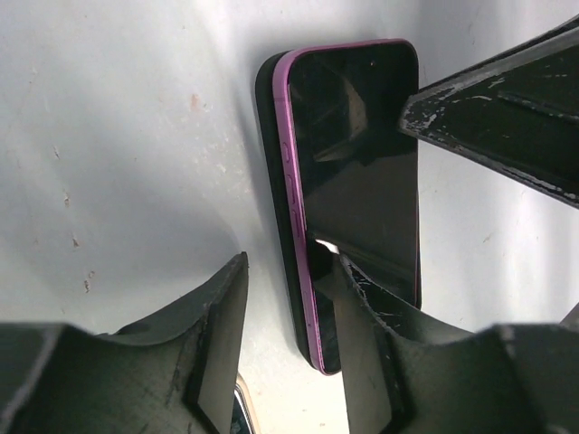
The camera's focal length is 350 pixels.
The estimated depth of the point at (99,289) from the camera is 12.6 cm.
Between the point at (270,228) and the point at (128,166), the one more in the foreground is the point at (128,166).
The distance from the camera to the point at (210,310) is 8.7 cm.
